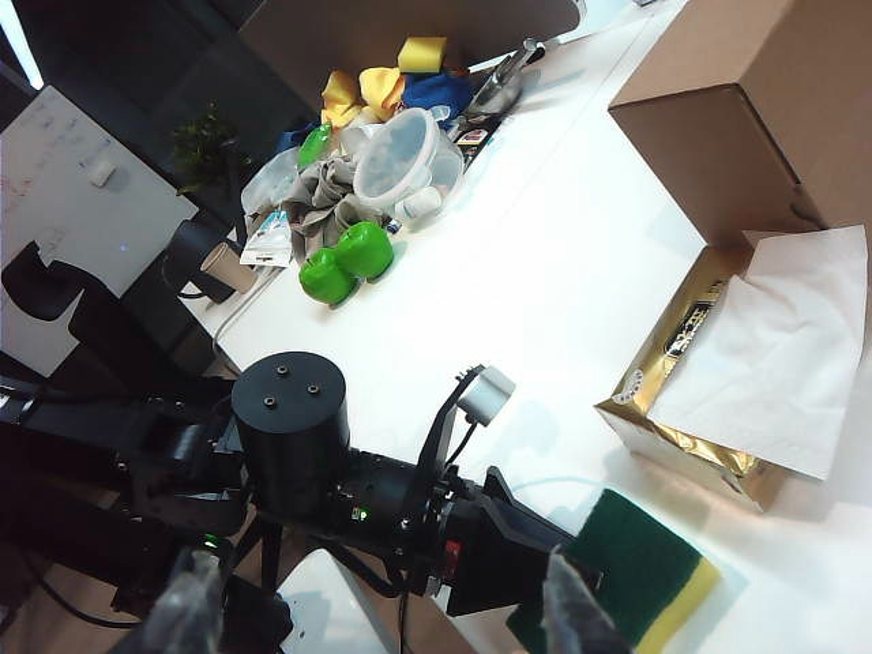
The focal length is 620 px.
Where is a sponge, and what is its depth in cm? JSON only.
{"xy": [423, 53], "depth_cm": 105.6}
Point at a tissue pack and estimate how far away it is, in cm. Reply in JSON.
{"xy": [740, 476], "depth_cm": 30.8}
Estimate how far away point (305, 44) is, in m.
1.413
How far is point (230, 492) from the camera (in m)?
0.357
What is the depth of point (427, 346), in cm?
68.9
